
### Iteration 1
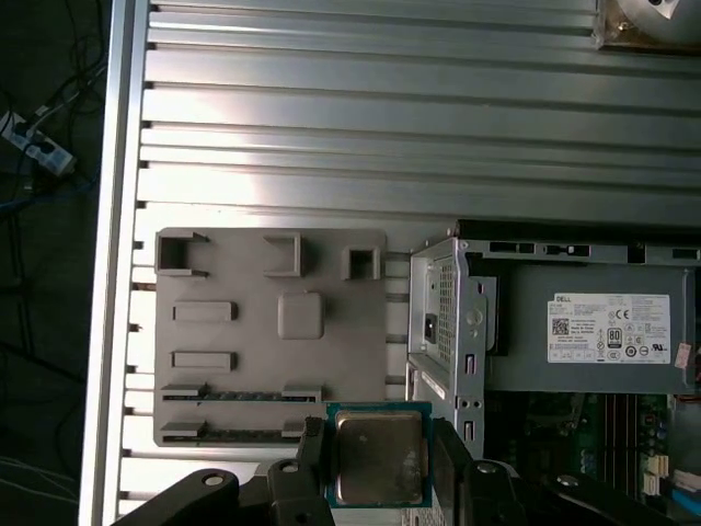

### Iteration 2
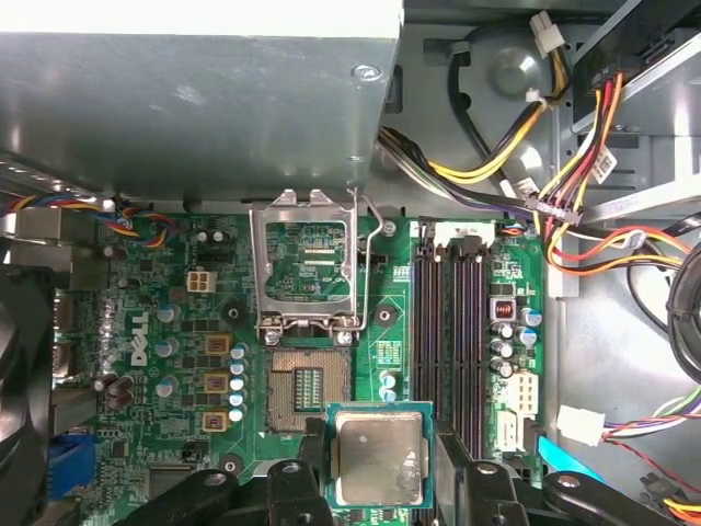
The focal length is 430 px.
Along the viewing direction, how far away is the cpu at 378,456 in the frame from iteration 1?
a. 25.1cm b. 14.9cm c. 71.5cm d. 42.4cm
b
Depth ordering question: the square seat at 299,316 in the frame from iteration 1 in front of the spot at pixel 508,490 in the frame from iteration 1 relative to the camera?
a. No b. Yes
a
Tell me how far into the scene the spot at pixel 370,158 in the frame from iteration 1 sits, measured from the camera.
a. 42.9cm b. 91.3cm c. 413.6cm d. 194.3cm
a
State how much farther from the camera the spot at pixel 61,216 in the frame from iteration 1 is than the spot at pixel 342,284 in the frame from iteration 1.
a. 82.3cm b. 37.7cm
a
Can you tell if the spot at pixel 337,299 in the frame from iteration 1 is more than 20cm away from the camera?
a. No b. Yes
b
